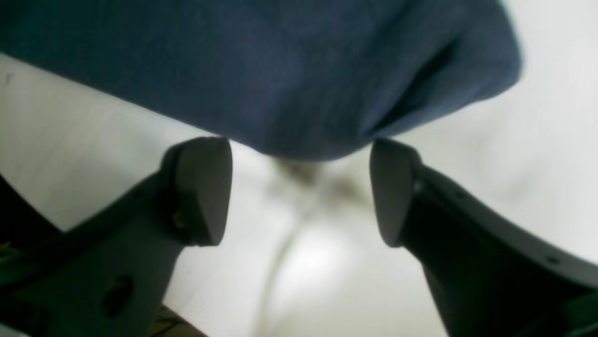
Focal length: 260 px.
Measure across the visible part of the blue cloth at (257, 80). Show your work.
True size ≈ 36.1 cm
Endpoints: (74, 80), (516, 80)
Size in pixels = 516 − 74 = 442 px
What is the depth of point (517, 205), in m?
0.168
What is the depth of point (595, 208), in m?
0.162
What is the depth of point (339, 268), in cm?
19.1
